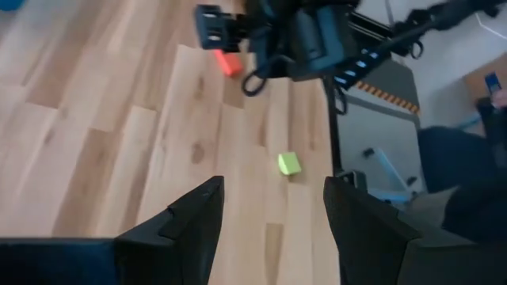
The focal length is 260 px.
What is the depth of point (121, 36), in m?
0.420
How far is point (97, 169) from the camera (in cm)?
33.7
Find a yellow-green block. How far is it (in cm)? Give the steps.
Location: (289, 166)
Endpoints: (286, 152), (291, 174)
Size in pixels = √((291 - 286)² + (174 - 152)²) = 23 px
Real size ≈ 3.7 cm
Distance = focal length · real size / size in pixels = 260 · 3.7 / 23 = 41.8 cm
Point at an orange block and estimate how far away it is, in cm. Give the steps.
Location: (230, 62)
Endpoints: (219, 65), (237, 56)
Size in pixels = √((237 - 219)² + (65 - 56)²) = 20 px
Real size ≈ 3.8 cm
Distance = focal length · real size / size in pixels = 260 · 3.8 / 20 = 49.4 cm
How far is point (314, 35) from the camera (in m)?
0.283
